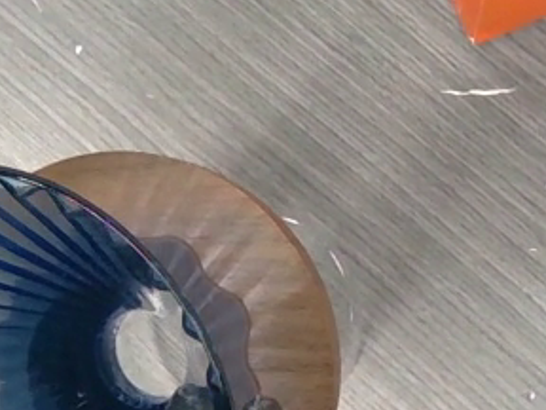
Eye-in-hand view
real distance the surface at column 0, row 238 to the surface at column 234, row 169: 17.4 cm
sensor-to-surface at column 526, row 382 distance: 30.3 cm
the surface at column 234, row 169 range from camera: 32.9 cm
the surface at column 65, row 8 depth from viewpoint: 34.6 cm
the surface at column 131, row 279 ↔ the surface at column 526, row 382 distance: 17.4 cm
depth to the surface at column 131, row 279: 19.5 cm
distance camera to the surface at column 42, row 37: 34.8 cm
